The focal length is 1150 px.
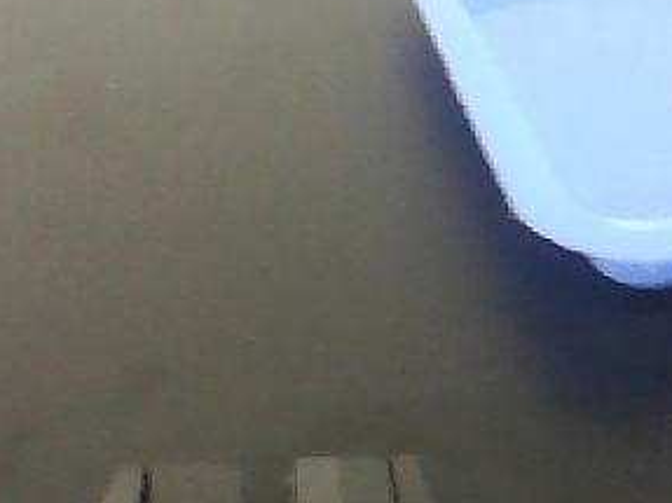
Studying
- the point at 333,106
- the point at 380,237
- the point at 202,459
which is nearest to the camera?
the point at 202,459

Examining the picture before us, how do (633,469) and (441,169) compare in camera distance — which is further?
(441,169)

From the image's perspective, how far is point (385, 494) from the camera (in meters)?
0.103

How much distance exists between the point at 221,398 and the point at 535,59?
18.2cm

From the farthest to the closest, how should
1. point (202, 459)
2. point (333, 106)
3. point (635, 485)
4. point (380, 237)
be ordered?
point (333, 106) > point (380, 237) > point (202, 459) > point (635, 485)

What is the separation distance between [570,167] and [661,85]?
5.2 cm

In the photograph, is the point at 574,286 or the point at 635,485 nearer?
the point at 635,485

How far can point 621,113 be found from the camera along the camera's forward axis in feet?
1.230

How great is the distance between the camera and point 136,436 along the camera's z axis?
0.295 meters

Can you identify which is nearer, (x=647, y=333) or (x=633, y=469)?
(x=633, y=469)

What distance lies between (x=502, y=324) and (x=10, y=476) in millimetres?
134

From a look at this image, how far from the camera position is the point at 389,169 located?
0.374m

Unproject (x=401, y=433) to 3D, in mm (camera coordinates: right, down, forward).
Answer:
(16, 45, 283)

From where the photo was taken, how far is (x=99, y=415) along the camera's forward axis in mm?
304

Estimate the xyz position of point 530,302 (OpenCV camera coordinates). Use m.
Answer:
(0.052, 0.014, 0.313)

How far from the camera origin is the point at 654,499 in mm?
257

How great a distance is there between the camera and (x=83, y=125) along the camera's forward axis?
1.412ft

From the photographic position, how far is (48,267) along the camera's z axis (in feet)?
1.183

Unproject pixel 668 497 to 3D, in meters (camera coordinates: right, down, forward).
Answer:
(0.073, 0.054, 0.257)

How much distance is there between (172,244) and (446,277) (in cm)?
8.9

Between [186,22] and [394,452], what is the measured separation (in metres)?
0.268

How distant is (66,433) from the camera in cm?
30.0

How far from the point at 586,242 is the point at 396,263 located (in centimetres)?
6.5
